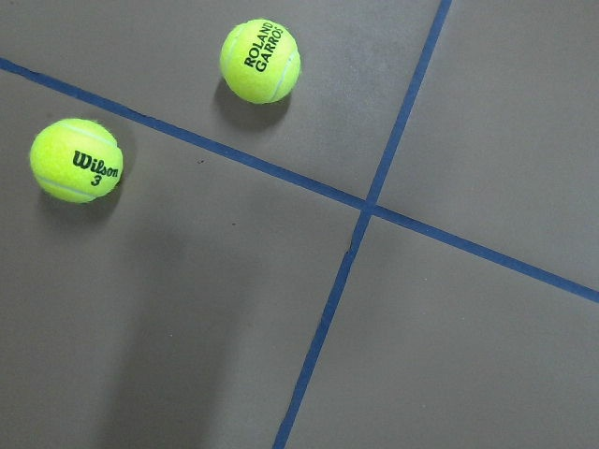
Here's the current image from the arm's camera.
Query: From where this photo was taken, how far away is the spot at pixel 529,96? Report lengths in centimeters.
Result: Approx. 41.9 cm.
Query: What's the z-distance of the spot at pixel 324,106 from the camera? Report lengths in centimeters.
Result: Approx. 40.7 cm.
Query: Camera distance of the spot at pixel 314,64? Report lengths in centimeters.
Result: Approx. 41.1 cm.
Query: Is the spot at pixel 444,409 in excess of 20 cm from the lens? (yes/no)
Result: Yes.
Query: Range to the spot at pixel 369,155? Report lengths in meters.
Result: Approx. 0.405 m.
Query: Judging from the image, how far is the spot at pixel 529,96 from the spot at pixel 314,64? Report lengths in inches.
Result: Approx. 8.3 in.
